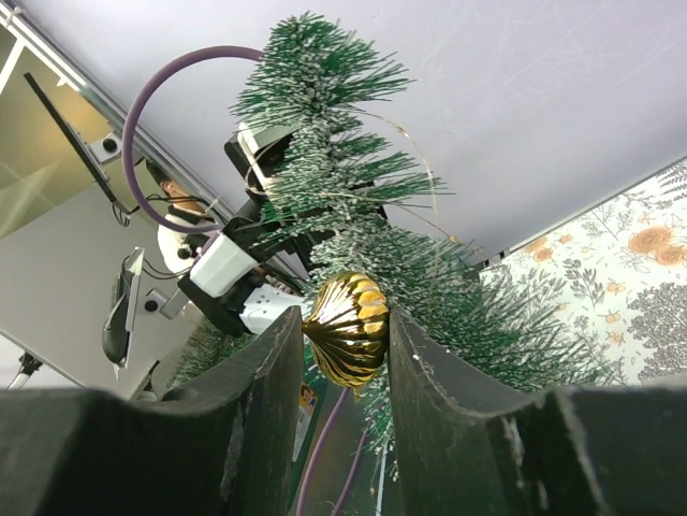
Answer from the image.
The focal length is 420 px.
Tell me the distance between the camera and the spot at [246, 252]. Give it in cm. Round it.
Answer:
Approximately 45 centimeters.
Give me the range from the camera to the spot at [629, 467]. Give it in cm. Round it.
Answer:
Approximately 3 centimeters.
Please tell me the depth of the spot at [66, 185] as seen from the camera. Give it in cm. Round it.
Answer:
Approximately 305 centimeters.
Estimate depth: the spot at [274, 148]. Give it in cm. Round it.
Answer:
Approximately 26 centimeters.
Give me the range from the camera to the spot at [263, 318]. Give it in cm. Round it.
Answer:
Approximately 59 centimeters.
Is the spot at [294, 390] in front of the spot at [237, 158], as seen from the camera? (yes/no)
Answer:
Yes.
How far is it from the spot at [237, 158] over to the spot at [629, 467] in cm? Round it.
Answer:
Approximately 36 centimeters.
